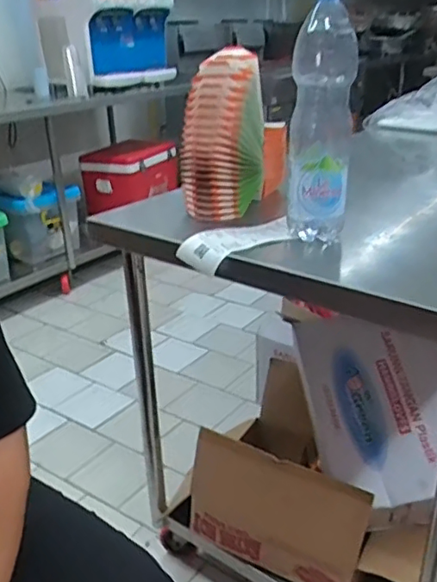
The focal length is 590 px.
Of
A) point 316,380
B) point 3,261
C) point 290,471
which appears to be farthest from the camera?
point 3,261

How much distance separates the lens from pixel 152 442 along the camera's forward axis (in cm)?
124.1

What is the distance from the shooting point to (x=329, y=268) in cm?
91.6

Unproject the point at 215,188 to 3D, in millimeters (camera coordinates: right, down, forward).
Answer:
(-4, -173, 1010)

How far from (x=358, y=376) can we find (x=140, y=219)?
2.253ft

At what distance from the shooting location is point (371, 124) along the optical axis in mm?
2023

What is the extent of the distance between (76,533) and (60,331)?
74.60 inches

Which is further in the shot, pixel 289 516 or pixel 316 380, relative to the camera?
pixel 316 380

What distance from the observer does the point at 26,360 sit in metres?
2.361

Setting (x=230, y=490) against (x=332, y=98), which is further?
(x=230, y=490)

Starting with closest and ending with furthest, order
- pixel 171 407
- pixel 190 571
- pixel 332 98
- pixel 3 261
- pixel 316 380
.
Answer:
1. pixel 332 98
2. pixel 316 380
3. pixel 190 571
4. pixel 171 407
5. pixel 3 261

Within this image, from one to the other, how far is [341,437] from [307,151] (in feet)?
1.879

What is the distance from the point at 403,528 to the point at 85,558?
1.963 feet

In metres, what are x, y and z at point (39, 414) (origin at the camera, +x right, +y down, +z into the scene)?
(-0.612, 0.423, 2.019)

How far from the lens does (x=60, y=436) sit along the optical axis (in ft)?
5.999

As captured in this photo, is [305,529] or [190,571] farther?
[190,571]

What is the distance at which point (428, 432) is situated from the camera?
1105mm

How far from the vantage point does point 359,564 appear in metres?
1.028

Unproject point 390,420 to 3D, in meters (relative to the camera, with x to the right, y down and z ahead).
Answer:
(0.336, 0.254, 1.141)

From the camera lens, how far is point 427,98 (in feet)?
7.270

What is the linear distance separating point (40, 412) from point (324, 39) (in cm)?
160.5

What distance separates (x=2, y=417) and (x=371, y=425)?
0.726 m

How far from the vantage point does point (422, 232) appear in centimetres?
110.5
